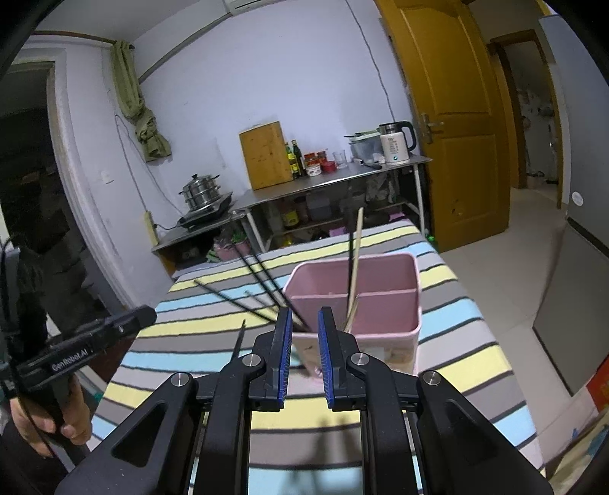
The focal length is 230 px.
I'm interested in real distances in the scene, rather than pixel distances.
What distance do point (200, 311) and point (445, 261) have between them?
156.0 centimetres

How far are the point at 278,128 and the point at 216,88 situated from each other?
602mm

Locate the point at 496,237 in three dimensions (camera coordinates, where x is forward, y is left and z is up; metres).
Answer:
(1.423, -1.576, 0.142)

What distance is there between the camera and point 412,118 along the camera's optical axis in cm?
139.6

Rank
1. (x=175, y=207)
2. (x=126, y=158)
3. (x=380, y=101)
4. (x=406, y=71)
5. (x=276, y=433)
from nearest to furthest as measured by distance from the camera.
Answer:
(x=276, y=433) < (x=406, y=71) < (x=126, y=158) < (x=380, y=101) < (x=175, y=207)

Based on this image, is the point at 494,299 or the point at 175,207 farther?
the point at 175,207

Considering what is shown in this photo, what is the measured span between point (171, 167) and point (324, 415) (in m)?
1.94

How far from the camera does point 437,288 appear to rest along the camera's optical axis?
0.36 metres

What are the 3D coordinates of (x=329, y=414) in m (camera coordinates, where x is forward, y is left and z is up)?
(0.242, -0.033, -0.198)

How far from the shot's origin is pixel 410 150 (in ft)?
3.68

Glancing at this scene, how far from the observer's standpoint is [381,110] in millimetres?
1385

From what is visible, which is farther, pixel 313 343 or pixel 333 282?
pixel 333 282

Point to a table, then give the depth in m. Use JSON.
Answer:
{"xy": [449, 316], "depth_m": 0.300}

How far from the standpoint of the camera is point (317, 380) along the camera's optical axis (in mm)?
286

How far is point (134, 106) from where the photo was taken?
108.9 cm

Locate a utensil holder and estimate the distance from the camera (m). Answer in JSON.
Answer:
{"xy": [387, 314], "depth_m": 0.245}

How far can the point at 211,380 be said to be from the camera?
7.1cm

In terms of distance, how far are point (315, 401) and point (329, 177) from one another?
125.1cm

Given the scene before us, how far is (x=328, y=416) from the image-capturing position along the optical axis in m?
0.24
